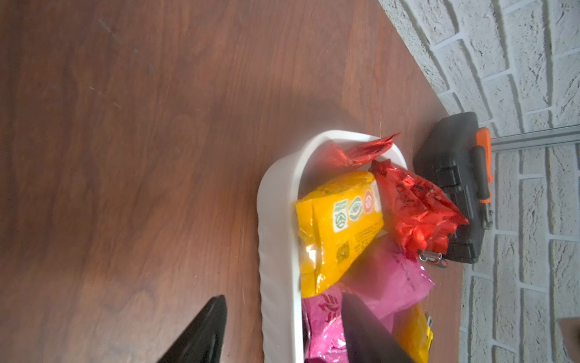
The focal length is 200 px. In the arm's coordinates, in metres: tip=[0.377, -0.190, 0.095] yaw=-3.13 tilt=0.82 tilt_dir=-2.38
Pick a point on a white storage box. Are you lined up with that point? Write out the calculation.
White storage box: at (278, 246)
Spot straight below the gripper: (224, 257)
Error right in the image ≈ 0.021 m
Error up in the image ≈ 0.013 m
Image right, in the arm's axes = (cos(yaw), sin(yaw)) = (cos(-3.13), sin(-3.13)) = (-1.000, -0.012)
Image up, in the arm's axes = (-sin(yaw), cos(yaw)) = (0.012, -1.000)
Move = error right * image right + error up * image up = 0.021 * (-1.000, -0.012) + 0.013 * (0.012, -1.000) = (-0.021, -0.013) m
New position = tip + move = (0.377, -0.190) + (-0.021, -0.013) = (0.356, -0.203) m
Distance to move = sqrt((-0.021)^2 + (-0.013)^2) = 0.025 m
Lined up (within 0.02 m)? 0.025 >= 0.02, so no
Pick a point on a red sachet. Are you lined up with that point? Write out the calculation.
Red sachet: at (421, 216)
Spot straight below the gripper: (224, 257)
Error right in the image ≈ 0.122 m
Error up in the image ≈ 0.030 m
Image right, in the arm's axes = (cos(yaw), sin(yaw)) = (cos(-3.13), sin(-3.13)) = (-1.000, -0.012)
Image up, in the arm's axes = (-sin(yaw), cos(yaw)) = (0.012, -1.000)
Move = error right * image right + error up * image up = 0.122 * (-1.000, -0.012) + 0.030 * (0.012, -1.000) = (-0.122, -0.031) m
New position = tip + move = (0.377, -0.190) + (-0.122, -0.031) = (0.255, -0.221) m
Distance to move = sqrt((-0.122)^2 + (-0.031)^2) = 0.126 m
Lined up (within 0.02 m)? 0.126 >= 0.02, so no
